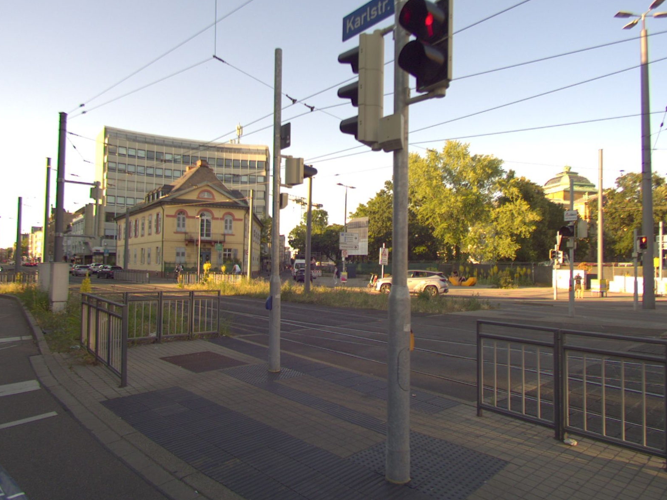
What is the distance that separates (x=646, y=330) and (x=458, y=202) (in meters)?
50.9

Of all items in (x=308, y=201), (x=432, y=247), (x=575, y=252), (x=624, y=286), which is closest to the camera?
(x=308, y=201)

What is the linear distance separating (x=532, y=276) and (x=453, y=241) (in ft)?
65.6

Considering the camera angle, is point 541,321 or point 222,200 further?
point 222,200

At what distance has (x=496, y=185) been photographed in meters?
63.7

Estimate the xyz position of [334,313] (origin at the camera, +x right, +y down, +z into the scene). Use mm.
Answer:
(31, 2130, 14471)

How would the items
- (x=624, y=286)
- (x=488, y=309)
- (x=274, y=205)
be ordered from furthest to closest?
(x=624, y=286), (x=488, y=309), (x=274, y=205)

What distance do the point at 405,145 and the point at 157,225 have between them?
178 ft

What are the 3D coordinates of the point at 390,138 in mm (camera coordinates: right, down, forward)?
(389, -743, 2910)

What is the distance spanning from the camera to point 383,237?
74950 mm

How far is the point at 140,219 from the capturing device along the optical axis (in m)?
58.2

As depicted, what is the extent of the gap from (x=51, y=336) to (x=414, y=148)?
841cm

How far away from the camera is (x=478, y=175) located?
208 ft

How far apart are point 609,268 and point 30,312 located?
45.9 meters

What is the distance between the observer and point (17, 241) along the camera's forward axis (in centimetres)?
3189

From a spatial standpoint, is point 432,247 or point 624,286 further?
point 432,247

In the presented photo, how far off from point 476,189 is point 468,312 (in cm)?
5225

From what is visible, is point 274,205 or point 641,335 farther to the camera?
point 641,335

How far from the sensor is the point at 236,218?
52.8 m

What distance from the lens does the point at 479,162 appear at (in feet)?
216

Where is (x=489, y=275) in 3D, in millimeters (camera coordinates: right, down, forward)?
(18310, 2891, 50441)

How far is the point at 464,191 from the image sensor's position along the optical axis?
64344 millimetres

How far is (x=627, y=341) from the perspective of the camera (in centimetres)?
1005
